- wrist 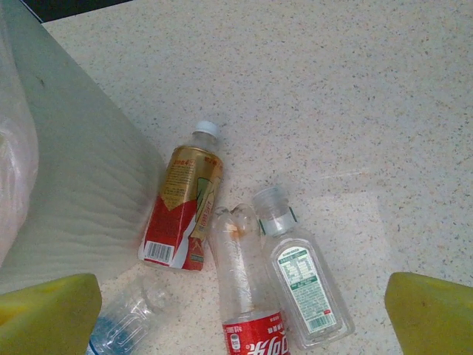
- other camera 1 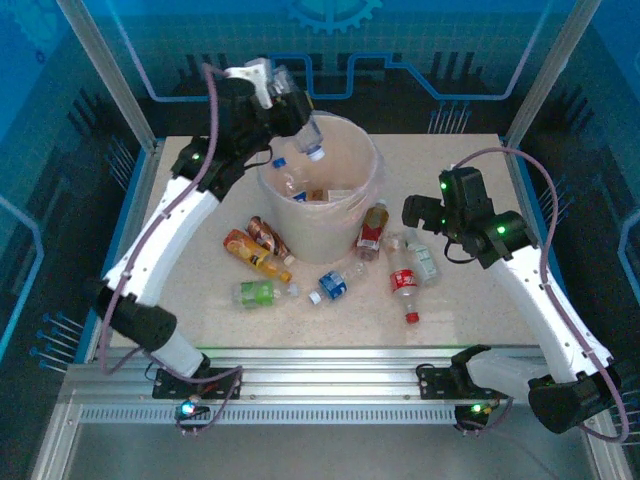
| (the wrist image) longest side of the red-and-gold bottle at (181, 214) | 18 centimetres |
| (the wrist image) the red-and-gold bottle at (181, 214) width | 7 centimetres |
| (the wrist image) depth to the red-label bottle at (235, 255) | 31 centimetres |
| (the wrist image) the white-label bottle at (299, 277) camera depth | 28 centimetres |
